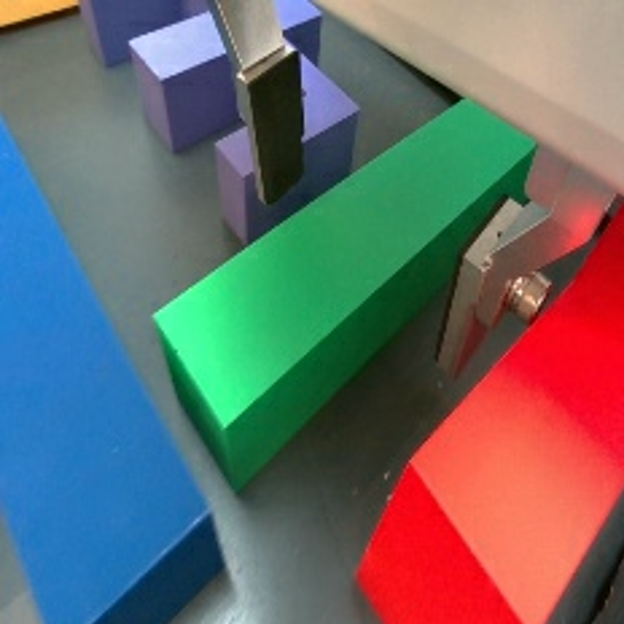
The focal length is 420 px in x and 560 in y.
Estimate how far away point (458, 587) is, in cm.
8.3
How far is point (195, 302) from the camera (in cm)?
12.8
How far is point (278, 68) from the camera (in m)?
0.155
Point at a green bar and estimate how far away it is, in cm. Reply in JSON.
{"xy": [262, 342], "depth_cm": 12.5}
